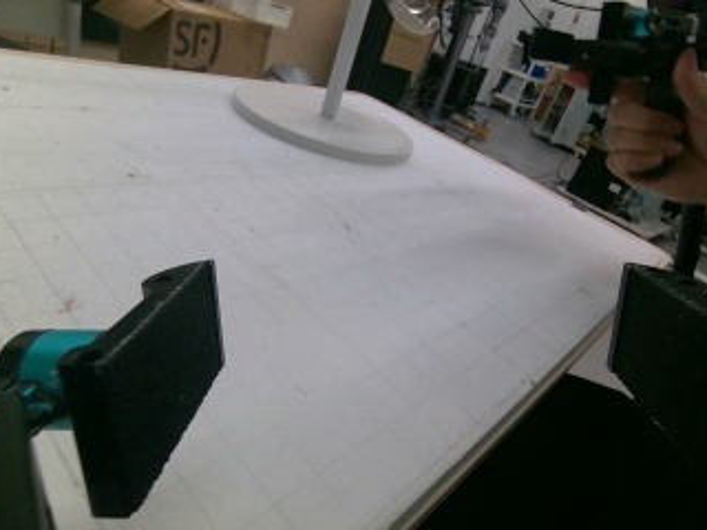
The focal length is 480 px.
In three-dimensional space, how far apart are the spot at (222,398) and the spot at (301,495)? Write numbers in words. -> five centimetres
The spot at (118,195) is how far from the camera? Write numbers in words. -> twenty-nine centimetres
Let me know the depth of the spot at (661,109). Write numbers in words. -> thirty-five centimetres
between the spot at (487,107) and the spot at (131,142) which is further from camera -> the spot at (487,107)
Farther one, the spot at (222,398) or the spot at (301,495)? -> the spot at (222,398)
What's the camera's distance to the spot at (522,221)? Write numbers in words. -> forty-eight centimetres
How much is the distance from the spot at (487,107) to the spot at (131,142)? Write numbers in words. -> four hundred twenty-six centimetres
